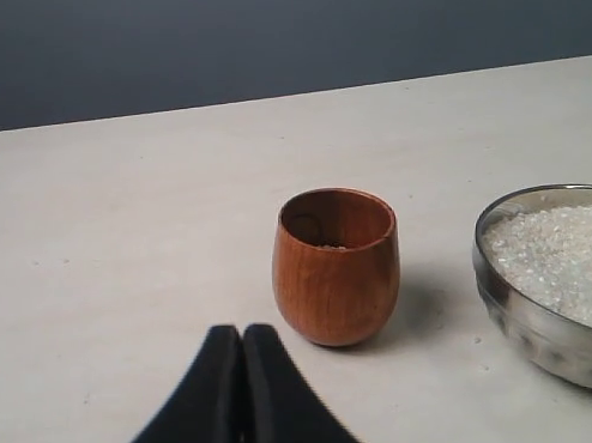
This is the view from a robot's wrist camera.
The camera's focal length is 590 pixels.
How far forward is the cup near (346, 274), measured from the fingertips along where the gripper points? 18.4 cm
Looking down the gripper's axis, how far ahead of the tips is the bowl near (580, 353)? 14.1 cm
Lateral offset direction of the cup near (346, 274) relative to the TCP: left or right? Right
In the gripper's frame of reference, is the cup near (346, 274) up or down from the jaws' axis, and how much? Down 7.0 cm
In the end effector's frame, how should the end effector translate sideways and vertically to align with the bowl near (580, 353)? Right 16.3 cm, down 9.0 cm
